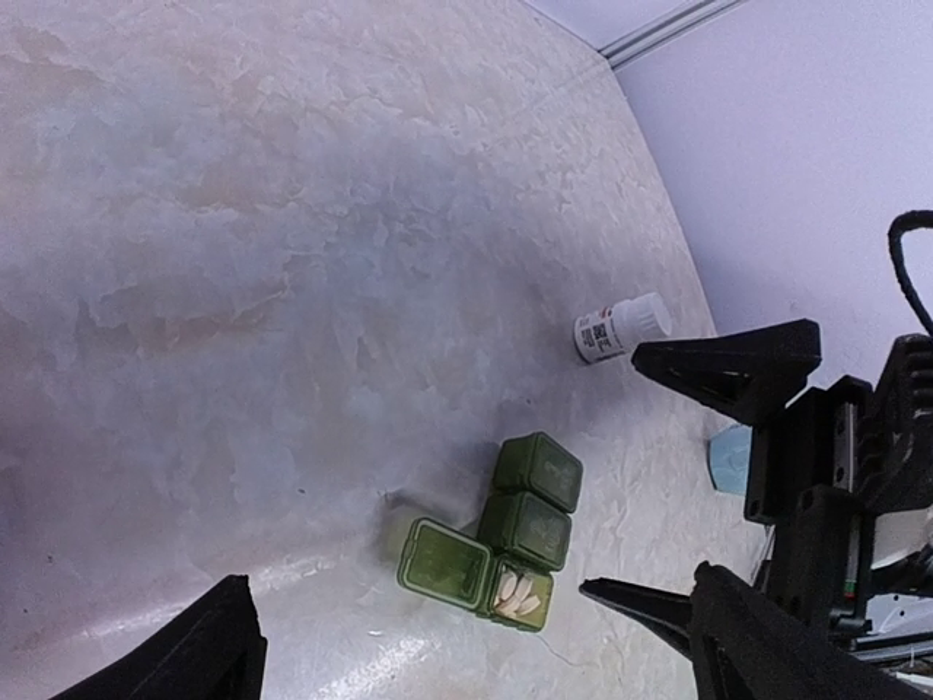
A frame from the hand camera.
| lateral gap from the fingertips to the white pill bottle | 9 cm to the right |
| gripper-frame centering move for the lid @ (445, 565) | 1 cm to the left, 7 cm down |
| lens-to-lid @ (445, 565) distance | 19 cm |
